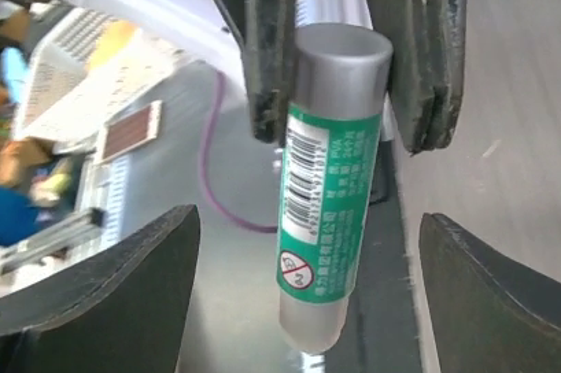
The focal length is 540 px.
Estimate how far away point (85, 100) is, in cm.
91.1
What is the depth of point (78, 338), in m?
0.075
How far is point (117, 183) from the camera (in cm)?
86.8
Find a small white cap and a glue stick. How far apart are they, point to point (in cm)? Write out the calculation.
Small white cap: pixel (313, 325), depth: about 12.3 cm
Glue stick: pixel (335, 110), depth: about 9.4 cm
Difference in the image plane: about 4.7 cm
Depth difference = 12.3 - 9.4 = 2.9 cm
Total distance = sqrt(difference in the image plane^2 + depth difference^2) = sqrt(4.7^2 + 2.9^2) = 5.5 cm
